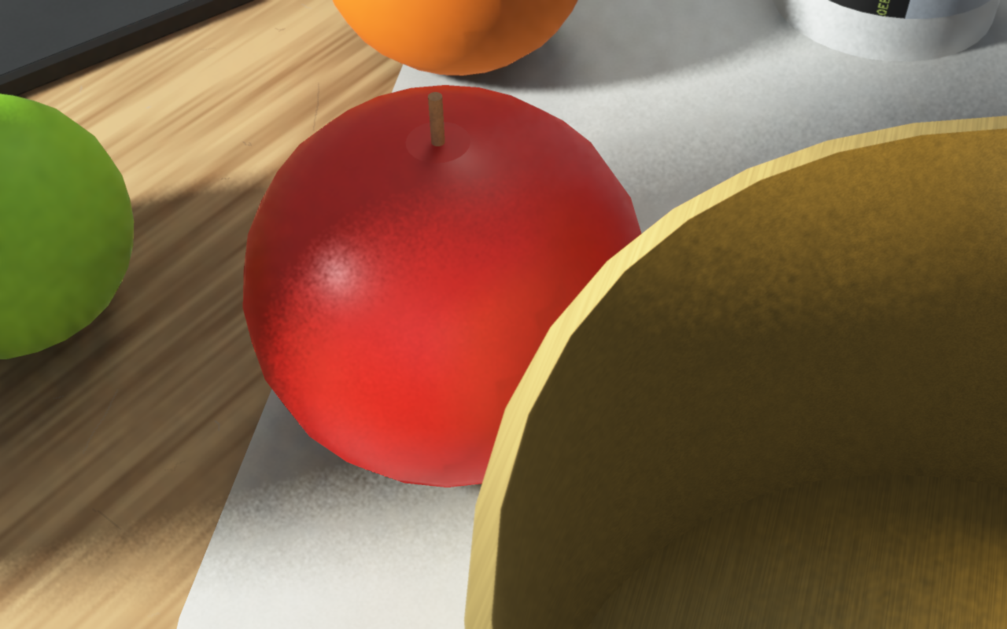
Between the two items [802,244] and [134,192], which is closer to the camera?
[802,244]

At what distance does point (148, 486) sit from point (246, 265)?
61 mm

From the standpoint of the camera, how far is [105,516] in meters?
0.251

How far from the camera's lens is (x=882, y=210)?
194 mm

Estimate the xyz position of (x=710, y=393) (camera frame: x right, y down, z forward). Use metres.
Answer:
(0.037, 0.014, 0.211)

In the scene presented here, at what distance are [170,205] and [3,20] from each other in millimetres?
98

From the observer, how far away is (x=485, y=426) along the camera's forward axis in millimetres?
212

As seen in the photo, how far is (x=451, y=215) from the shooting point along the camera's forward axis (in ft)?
0.673

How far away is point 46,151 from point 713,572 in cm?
16.4

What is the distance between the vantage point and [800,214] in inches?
7.41

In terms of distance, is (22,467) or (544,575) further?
(22,467)

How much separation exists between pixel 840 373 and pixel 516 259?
0.068 meters

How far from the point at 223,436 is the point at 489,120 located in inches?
3.85

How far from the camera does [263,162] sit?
328mm

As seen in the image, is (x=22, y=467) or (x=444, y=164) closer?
(x=444, y=164)

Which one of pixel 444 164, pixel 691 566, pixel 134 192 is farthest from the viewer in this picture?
pixel 134 192

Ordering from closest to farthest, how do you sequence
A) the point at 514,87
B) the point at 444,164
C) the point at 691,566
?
the point at 444,164 → the point at 691,566 → the point at 514,87

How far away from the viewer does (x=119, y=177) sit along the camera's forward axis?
0.273 meters

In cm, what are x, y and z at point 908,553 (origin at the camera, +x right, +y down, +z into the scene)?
(8.1, 4.8, 23.8)

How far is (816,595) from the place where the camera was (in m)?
0.232

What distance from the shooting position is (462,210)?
0.675 ft

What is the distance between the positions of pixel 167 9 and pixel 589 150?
190 millimetres

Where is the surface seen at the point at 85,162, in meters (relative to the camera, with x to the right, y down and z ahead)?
(-0.091, -0.033, 0.259)
